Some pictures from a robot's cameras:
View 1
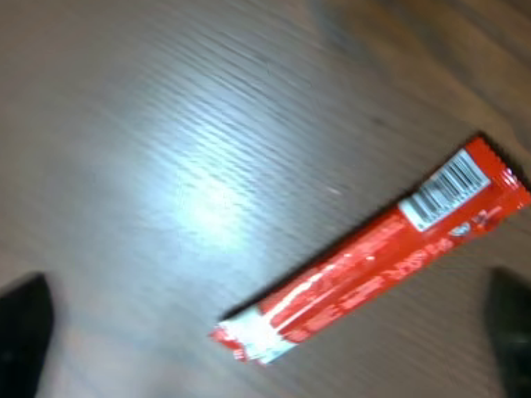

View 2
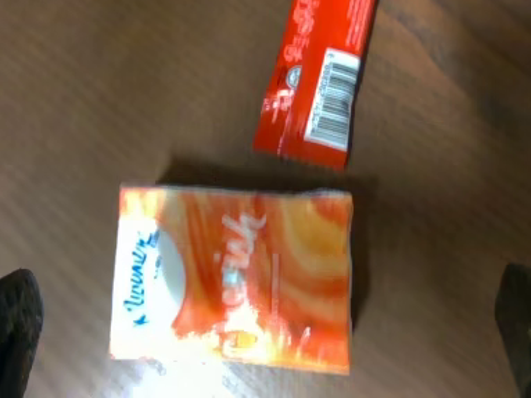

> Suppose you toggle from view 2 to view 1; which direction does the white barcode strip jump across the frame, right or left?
right
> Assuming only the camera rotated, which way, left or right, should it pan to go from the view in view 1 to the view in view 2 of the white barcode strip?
right
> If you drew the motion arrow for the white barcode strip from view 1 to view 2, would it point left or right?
left
